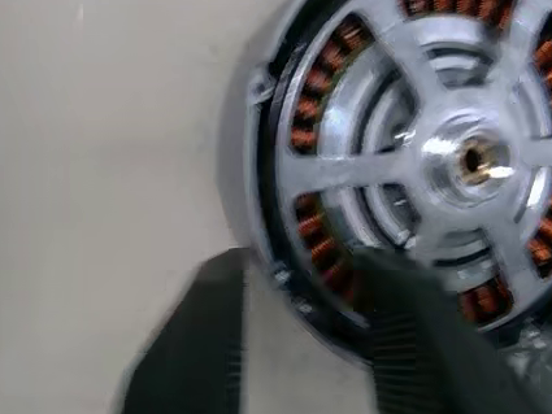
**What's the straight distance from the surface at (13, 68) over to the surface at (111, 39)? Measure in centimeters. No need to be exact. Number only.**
2

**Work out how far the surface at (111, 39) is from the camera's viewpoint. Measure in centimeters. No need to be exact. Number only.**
12

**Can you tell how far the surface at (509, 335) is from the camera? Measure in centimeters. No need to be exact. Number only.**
12

